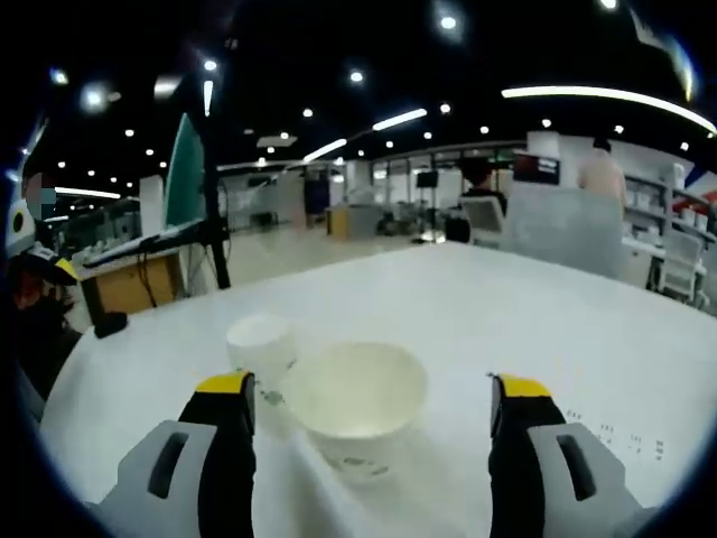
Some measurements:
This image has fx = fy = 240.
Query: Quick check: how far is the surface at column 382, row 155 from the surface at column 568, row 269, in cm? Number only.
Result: 590.2
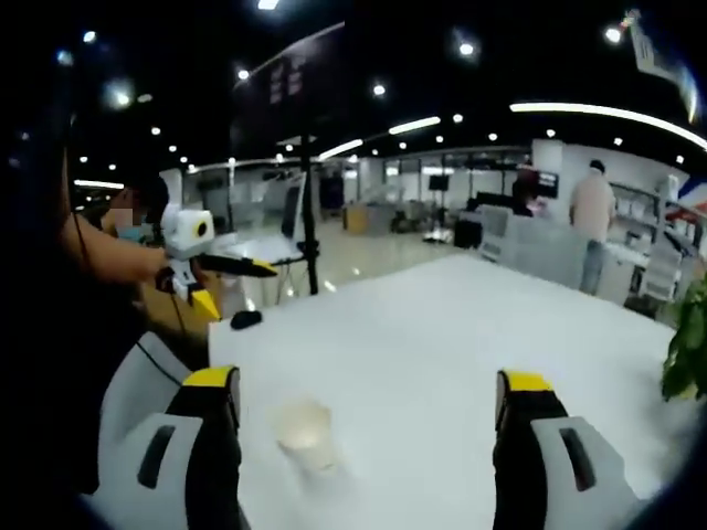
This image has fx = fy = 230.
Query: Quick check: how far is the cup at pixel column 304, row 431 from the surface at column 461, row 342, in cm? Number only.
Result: 41.8
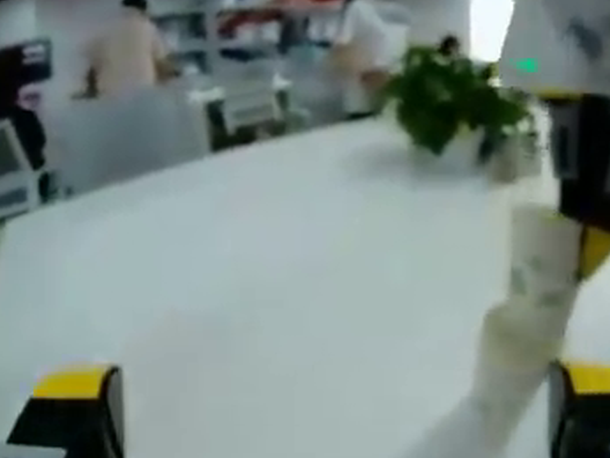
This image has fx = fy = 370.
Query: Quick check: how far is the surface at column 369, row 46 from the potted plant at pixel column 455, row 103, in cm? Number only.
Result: 98.5
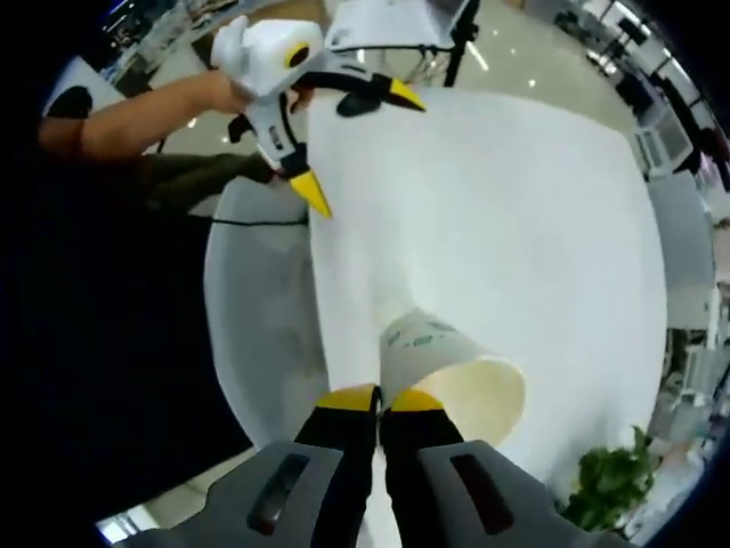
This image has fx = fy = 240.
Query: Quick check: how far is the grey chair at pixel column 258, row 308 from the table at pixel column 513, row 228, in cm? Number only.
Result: 48.4
